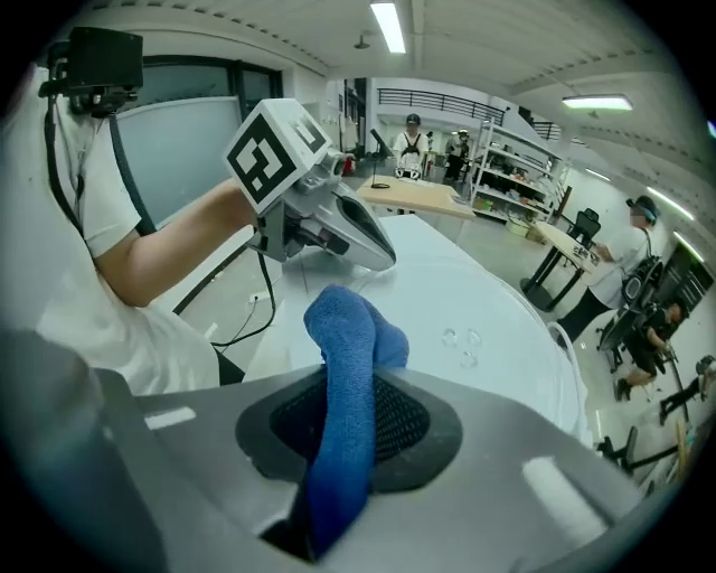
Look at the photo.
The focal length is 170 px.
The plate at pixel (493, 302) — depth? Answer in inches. ~7.1 inches
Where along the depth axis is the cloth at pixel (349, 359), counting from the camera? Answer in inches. ~3.1 inches
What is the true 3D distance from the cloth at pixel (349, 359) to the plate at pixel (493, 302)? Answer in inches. ~8.1 inches
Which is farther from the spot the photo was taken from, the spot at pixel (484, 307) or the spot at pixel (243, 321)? the spot at pixel (243, 321)
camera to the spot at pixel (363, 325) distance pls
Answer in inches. ~3.7 inches
